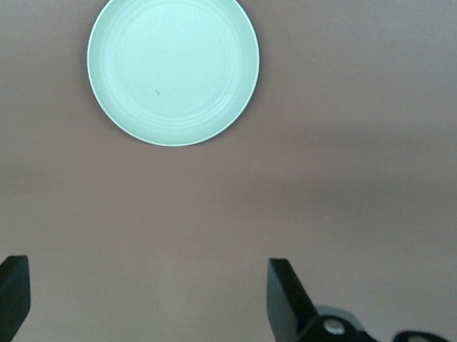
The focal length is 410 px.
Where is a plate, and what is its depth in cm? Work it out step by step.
Position in the image: (174, 53)
Edges: (88, 59), (258, 59)
Size in pixels = 258 - 88 = 170 px
Physical size ~ 22.4 cm
Depth = focal length * physical size / size in pixels = 410 * 22.4 / 170 = 54.0 cm
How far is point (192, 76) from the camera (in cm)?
55.1
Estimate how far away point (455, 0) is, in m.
0.527
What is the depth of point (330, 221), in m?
0.591
